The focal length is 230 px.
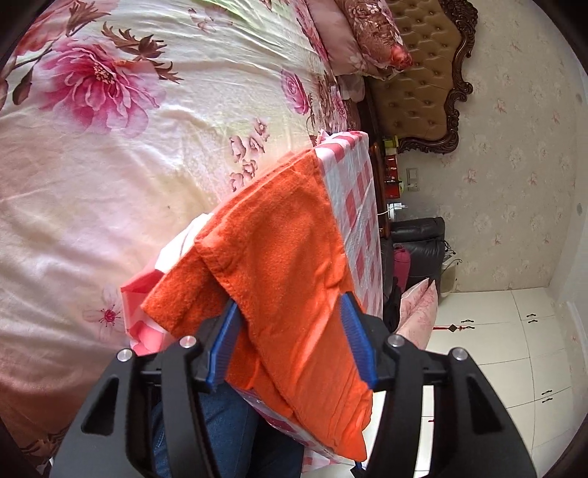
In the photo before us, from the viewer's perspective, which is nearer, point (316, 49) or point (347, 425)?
point (347, 425)

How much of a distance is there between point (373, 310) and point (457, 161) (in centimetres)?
137.6

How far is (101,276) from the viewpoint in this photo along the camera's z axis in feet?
0.476

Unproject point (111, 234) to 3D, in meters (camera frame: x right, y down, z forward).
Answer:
(-0.163, -0.007, 0.155)

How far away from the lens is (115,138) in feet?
0.488

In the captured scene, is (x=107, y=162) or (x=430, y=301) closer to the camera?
(x=107, y=162)

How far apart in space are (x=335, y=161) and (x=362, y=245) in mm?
200

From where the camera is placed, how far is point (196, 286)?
102 mm

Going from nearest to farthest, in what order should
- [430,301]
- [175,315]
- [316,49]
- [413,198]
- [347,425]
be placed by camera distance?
[175,315]
[347,425]
[316,49]
[430,301]
[413,198]

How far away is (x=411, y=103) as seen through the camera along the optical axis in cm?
111.0

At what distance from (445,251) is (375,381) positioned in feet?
5.617

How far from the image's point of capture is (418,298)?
1300 mm

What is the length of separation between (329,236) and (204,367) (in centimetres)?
20.2

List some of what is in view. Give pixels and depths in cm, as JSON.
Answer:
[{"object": "tablecloth", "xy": [358, 191], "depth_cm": 42.4}, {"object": "floral bedspread", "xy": [110, 147], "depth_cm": 14.6}, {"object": "pants", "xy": [279, 264], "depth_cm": 16.0}]

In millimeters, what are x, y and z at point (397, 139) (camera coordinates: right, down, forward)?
(677, -663, 1255)

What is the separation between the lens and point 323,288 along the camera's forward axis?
23.3 centimetres

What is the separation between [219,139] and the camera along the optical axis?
0.278 meters

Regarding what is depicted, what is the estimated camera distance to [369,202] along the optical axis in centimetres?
53.4
